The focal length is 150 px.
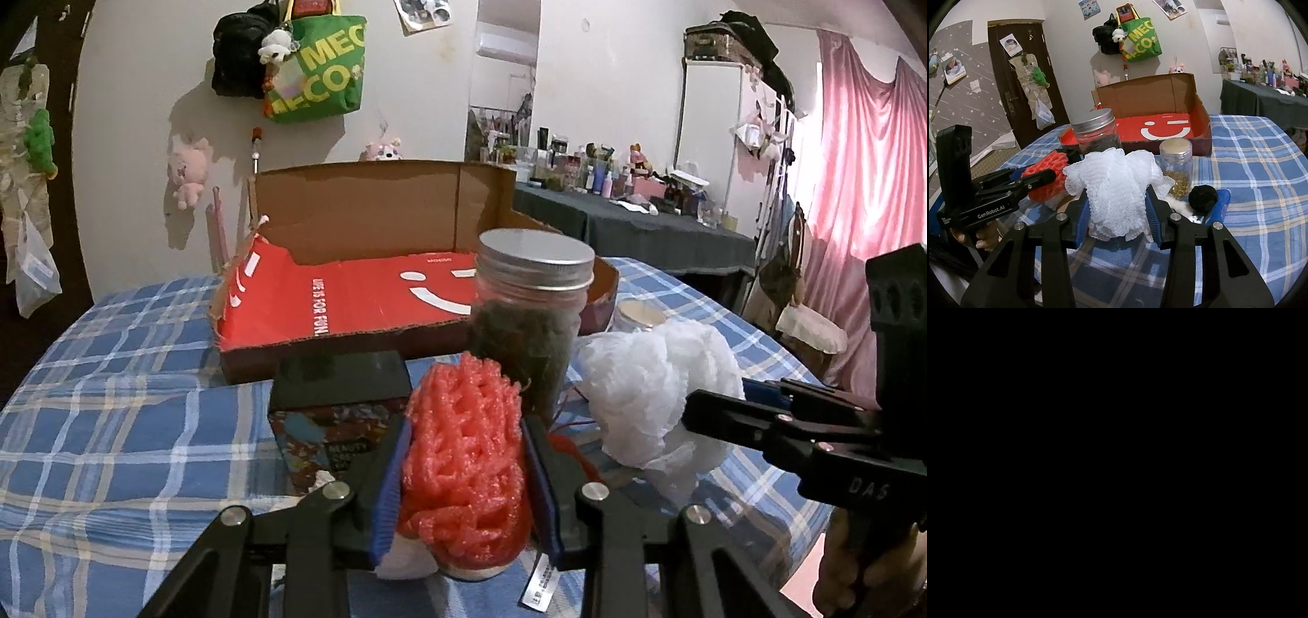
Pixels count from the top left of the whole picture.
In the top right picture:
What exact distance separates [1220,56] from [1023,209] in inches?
61.67

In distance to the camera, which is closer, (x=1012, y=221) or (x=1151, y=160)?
(x=1151, y=160)

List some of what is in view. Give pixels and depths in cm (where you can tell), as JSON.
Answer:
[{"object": "blue checked tablecloth", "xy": [1260, 166]}, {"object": "white mesh bath puff", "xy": [1116, 187]}, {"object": "black pompom", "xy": [1202, 198], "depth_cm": 13.6}]

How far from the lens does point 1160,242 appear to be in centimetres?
6.1

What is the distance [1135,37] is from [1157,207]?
1243 mm

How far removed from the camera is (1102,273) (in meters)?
0.12

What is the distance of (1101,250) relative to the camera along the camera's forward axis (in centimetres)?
14.5

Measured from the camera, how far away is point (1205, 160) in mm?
232

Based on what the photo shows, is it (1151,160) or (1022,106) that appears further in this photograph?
(1022,106)

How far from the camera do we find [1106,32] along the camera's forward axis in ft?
3.01

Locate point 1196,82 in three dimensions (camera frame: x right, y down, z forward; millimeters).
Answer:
(714, -621, 1074)

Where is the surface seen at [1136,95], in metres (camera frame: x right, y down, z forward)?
(0.068, -0.195, 0.485)

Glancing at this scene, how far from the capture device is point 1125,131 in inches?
16.75

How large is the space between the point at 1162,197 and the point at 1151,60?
4.499ft

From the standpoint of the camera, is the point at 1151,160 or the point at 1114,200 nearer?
the point at 1114,200

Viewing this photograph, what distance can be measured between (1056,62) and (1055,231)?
1968 millimetres

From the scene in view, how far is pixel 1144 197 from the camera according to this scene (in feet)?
0.32

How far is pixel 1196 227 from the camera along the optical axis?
0.07 metres
